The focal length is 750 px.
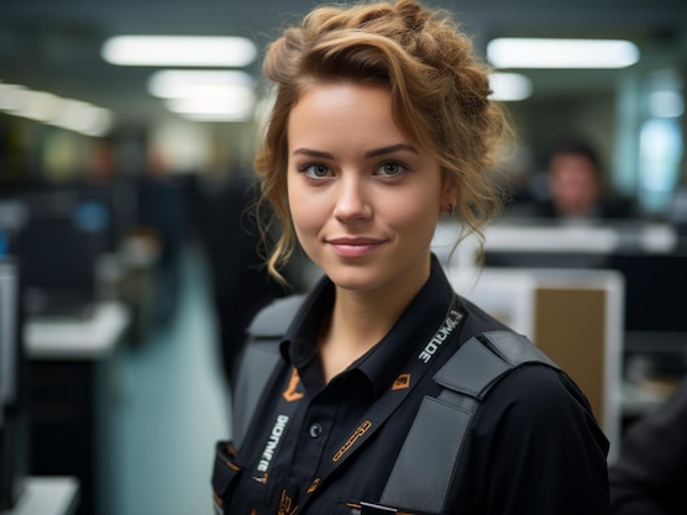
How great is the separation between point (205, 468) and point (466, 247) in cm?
195

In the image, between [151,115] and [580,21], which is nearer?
[580,21]

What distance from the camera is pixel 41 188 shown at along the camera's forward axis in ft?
23.7

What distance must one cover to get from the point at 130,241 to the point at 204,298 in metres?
2.40

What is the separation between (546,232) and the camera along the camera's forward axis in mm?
2929

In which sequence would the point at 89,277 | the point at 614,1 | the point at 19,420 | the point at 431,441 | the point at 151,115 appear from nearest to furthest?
the point at 431,441, the point at 19,420, the point at 89,277, the point at 614,1, the point at 151,115

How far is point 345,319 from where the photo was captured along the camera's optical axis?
3.76 ft

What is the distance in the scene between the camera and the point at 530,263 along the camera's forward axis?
271cm

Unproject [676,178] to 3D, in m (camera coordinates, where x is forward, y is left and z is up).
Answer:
(10.18, -4.48, 1.06)

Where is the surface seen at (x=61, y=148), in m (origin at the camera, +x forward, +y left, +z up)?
(17.61, 6.66, 2.56)

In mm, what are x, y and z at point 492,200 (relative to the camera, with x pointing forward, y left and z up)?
(1120, -221, 84)

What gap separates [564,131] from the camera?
50.6ft

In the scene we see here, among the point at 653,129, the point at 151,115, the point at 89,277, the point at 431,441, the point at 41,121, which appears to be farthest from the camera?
the point at 151,115

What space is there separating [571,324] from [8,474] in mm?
1563

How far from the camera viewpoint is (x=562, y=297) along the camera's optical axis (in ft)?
7.38

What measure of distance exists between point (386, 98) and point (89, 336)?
2.68 meters

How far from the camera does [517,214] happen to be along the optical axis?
5.11m

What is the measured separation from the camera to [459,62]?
105cm

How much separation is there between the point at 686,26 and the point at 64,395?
5.63m

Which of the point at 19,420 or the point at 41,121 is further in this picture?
the point at 41,121

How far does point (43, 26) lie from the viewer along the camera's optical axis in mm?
6148

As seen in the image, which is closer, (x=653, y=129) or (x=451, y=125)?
(x=451, y=125)

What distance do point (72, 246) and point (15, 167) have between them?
1003 centimetres
